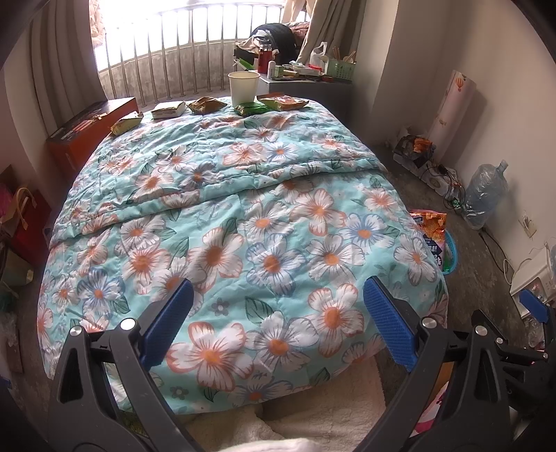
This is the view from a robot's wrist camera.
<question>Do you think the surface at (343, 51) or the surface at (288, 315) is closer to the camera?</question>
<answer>the surface at (288, 315)</answer>
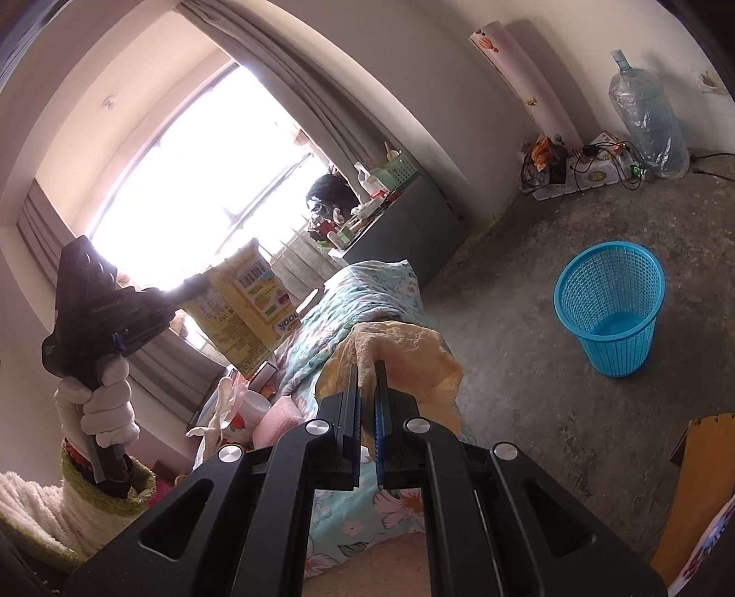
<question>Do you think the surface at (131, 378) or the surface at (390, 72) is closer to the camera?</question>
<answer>the surface at (390, 72)</answer>
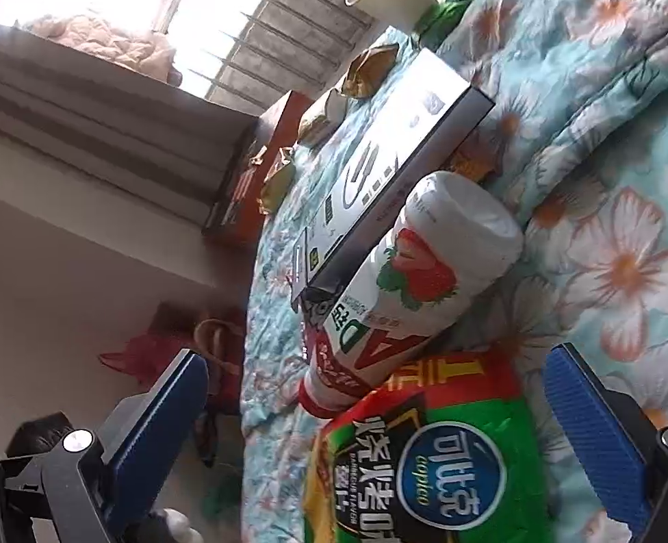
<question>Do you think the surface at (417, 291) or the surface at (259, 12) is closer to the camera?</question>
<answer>the surface at (417, 291)</answer>
